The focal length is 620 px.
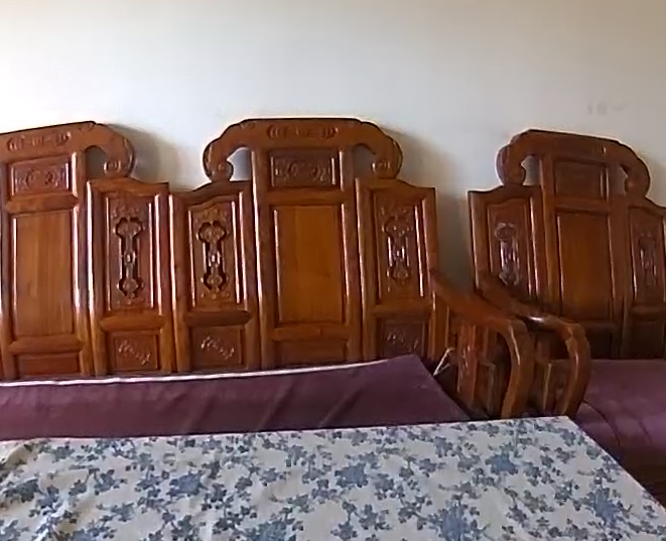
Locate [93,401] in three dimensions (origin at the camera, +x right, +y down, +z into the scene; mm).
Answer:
(-560, 297, 1349)

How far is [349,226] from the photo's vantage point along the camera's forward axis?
164.5 centimetres

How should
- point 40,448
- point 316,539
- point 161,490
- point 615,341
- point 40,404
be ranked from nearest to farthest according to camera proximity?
point 316,539
point 161,490
point 40,448
point 40,404
point 615,341

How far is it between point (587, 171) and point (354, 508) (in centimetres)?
138.2

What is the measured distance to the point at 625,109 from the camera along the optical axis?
177.4 centimetres

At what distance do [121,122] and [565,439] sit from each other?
1.34m

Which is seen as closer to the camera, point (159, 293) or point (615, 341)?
point (159, 293)

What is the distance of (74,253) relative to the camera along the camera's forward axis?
60.93 inches

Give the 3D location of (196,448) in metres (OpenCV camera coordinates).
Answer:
(-0.207, 0.271, 0.904)

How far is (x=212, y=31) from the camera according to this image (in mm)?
1595

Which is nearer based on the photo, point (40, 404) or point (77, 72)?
point (40, 404)

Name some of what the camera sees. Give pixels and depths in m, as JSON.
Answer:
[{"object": "floral cloth", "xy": [353, 515], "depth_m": 0.738}]

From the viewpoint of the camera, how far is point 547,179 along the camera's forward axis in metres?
1.73

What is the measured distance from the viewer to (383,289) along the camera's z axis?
1650 mm

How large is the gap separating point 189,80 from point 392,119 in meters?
0.56

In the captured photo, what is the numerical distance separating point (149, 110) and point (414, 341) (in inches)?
37.33

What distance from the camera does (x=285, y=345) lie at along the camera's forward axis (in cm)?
160.6

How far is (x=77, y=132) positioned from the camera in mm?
1544
